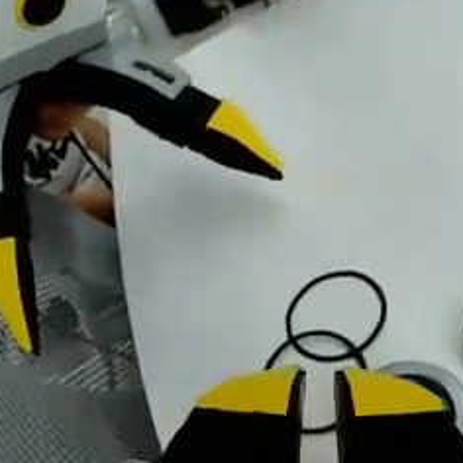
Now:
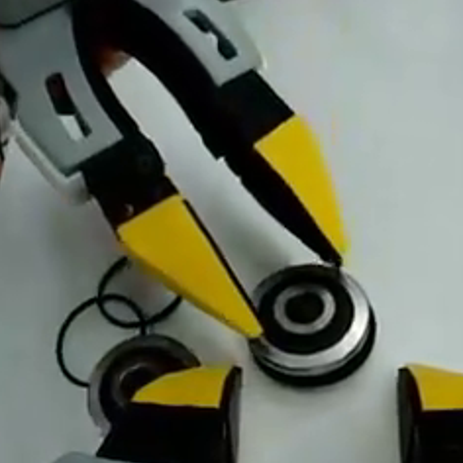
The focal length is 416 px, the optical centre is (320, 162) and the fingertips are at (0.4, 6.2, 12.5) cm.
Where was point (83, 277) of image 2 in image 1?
[264, 317]
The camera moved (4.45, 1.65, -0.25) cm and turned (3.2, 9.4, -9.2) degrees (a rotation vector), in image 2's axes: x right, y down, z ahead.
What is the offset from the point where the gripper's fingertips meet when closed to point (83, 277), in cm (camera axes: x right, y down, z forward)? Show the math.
In image 1: (264, 317)
Lens distortion: too large to triangulate
Depth ≈ 16.5 cm
Right of the camera ≈ -11.0 cm
Down from the camera ≈ 5.3 cm
From the fingertips = (right, down, depth) - fingertips = (-11.0, 5.3, 16.5) - (0.4, 6.2, 12.5) = (-11.4, -0.9, 4.0) cm
Between the fingers? no
